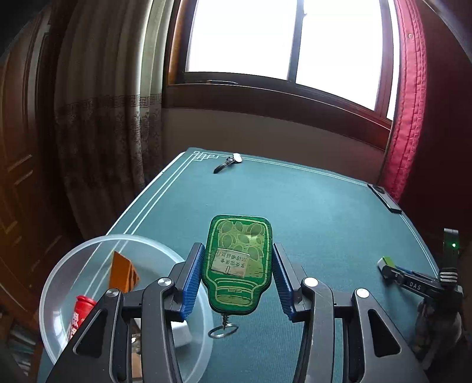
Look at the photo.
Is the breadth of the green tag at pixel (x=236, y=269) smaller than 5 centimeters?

Yes.

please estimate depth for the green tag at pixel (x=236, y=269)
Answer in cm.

I'd estimate 9.7 centimeters.

